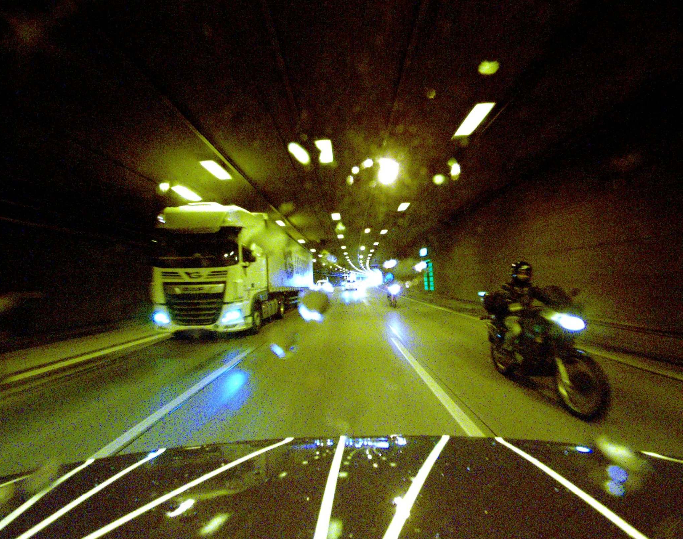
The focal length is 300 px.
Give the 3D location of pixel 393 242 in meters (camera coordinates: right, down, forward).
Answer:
(5.12, -2.63, 30.19)

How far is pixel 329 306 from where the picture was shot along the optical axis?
1957 centimetres

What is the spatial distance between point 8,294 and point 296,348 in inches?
341

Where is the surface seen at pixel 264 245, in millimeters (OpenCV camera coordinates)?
(-2634, -792, 10357)

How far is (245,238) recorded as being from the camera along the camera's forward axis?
8.66 meters

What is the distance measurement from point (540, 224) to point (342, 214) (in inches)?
345

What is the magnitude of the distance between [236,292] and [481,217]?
452 inches

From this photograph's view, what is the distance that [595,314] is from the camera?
768cm

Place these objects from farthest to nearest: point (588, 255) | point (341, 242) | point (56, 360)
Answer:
point (341, 242) > point (588, 255) > point (56, 360)

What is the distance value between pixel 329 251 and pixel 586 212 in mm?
28269

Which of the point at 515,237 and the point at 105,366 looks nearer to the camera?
the point at 105,366

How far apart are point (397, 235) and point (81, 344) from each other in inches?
836

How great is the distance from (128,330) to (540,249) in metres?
15.3

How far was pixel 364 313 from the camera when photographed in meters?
14.9

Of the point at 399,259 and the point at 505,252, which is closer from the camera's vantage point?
the point at 505,252

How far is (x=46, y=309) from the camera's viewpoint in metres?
9.77

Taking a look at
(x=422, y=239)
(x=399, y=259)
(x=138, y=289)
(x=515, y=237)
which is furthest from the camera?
(x=399, y=259)

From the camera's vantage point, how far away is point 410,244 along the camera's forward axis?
3019cm

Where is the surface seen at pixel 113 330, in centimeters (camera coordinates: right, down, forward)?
(-845, 226, 1116)

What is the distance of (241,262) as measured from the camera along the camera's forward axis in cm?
828

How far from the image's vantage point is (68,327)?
10.5 metres

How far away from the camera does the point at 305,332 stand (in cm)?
996

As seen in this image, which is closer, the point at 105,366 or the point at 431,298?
the point at 105,366
